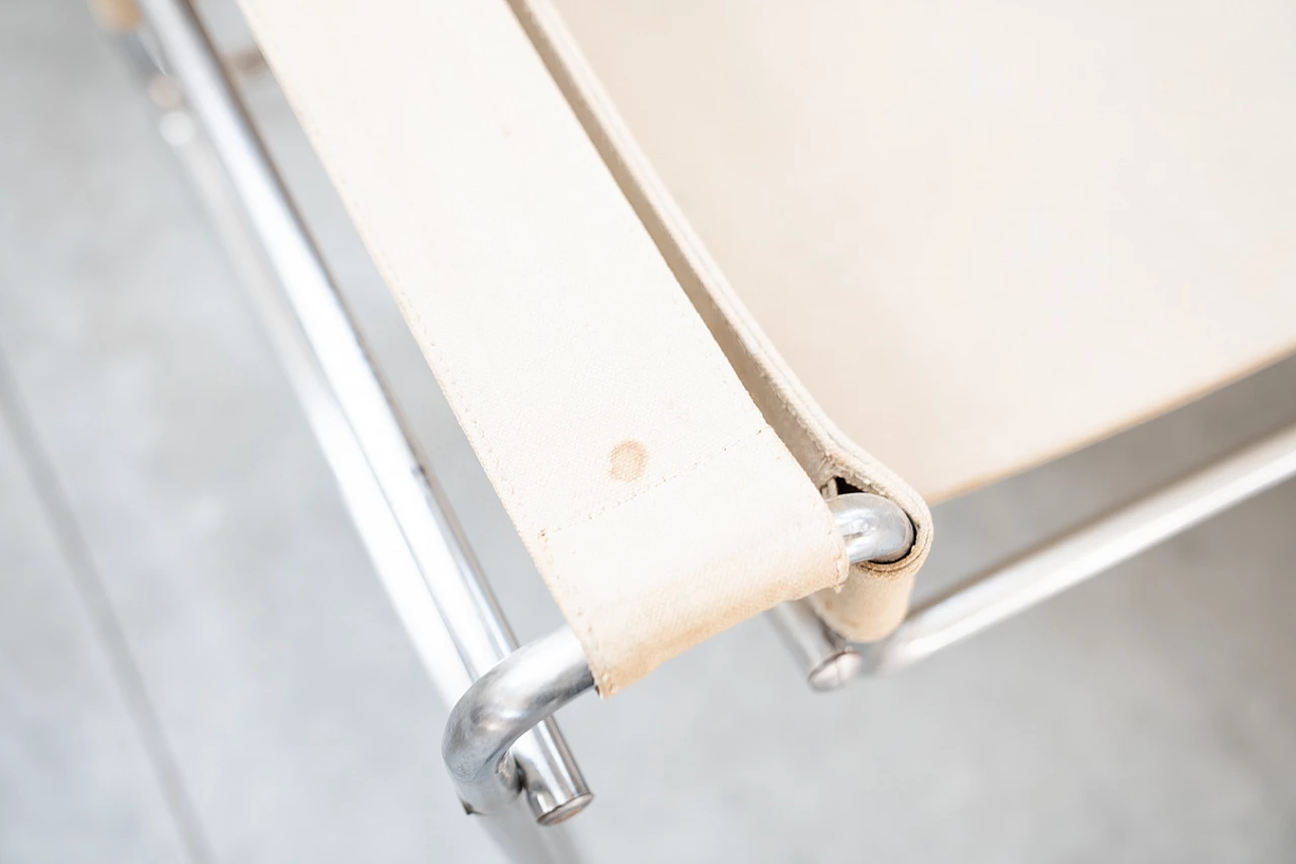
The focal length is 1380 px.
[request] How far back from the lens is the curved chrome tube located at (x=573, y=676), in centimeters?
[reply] 42.7 cm
